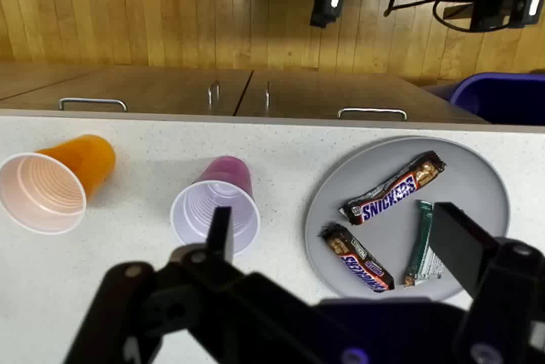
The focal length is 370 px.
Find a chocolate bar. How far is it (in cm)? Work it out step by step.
Location: (424, 168)
Endpoints: (346, 218), (440, 159)
Size in the image = √((440 - 346)² + (218 - 159)²) = 111 px
Physical size ≈ 13.2 cm
Distance = focal length · physical size / size in the image = 370 · 13.2 / 111 = 44.0 cm
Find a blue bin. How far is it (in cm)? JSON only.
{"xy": [515, 90], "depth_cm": 87.4}
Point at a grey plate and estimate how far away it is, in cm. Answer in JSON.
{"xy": [469, 185], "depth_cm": 47.2}
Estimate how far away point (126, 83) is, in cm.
87.9
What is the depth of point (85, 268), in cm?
55.0
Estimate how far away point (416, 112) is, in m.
0.636
